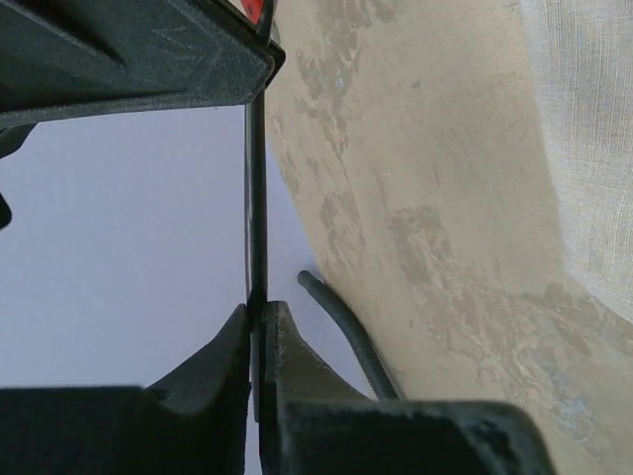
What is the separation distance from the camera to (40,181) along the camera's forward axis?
0.54 meters

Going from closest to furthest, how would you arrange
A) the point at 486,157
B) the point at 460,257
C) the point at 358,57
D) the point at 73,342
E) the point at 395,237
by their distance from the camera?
the point at 486,157
the point at 460,257
the point at 358,57
the point at 395,237
the point at 73,342

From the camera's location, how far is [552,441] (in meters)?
0.32

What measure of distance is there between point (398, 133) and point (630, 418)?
0.816ft

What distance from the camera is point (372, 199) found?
432 millimetres

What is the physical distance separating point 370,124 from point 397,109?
0.04 m

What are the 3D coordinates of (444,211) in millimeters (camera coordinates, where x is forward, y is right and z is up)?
(345, 101, 21)

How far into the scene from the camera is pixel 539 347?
304 mm

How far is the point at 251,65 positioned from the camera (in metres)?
0.10

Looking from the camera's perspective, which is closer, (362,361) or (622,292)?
(622,292)

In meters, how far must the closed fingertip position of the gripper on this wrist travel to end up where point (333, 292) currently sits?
0.45

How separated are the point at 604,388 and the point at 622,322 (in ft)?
0.17

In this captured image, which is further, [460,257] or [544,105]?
[460,257]

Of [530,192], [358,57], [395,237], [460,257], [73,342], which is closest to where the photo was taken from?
[530,192]

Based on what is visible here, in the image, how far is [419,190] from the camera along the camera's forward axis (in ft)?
1.19

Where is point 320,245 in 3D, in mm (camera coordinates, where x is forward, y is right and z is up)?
(588, 5, -12)

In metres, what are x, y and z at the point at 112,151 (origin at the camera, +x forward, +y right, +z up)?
(0.582, -0.290, 0.121)

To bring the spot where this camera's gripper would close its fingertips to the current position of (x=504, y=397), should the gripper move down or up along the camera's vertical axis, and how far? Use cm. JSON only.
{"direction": "down", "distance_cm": 10.4}

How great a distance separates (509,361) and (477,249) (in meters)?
0.09

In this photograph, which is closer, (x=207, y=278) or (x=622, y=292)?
(x=622, y=292)

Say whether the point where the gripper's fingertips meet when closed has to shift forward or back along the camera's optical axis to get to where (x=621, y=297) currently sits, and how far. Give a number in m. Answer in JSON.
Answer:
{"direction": "forward", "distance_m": 0.057}

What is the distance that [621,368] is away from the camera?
0.26 m

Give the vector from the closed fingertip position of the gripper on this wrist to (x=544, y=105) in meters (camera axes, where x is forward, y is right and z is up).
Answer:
(0.065, 0.128, 0.090)

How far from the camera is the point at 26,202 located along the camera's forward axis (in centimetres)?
53.2

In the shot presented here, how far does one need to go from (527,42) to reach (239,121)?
50.6 cm

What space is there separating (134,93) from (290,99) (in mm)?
436

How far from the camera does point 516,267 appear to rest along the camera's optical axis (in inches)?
11.80
